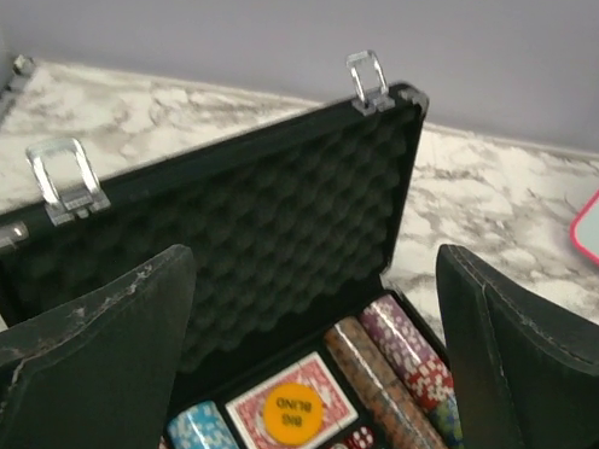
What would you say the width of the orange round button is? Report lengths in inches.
1.9 inches.
